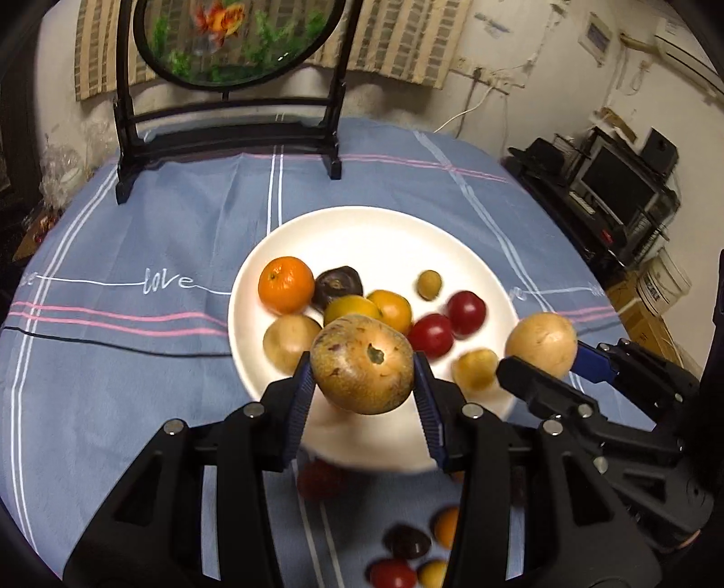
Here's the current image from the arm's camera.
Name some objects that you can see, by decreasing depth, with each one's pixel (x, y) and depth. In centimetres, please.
white plate: [388, 249], 29.4 cm
small green olive: [429, 286], 25.5 cm

